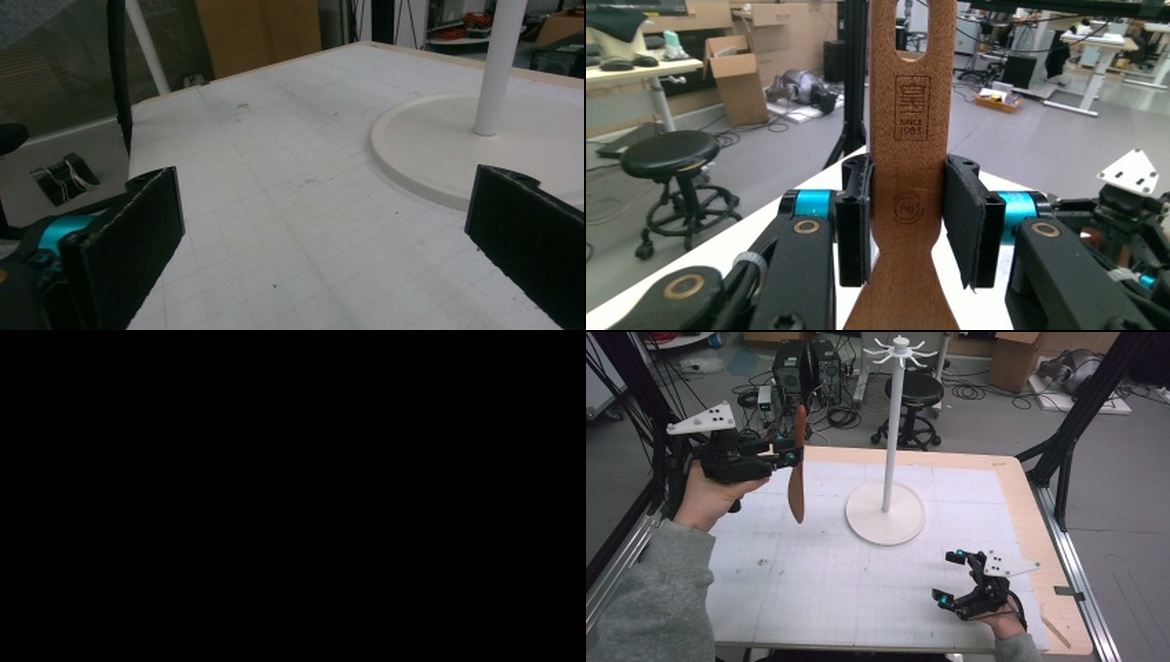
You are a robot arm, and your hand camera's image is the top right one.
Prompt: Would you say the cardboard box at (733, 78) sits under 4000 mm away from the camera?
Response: yes

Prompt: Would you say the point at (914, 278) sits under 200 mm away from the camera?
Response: yes

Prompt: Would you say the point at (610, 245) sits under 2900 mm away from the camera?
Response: yes

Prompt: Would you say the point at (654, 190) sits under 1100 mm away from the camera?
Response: no

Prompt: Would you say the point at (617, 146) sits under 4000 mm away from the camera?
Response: yes

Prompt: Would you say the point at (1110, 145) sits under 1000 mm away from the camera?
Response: no

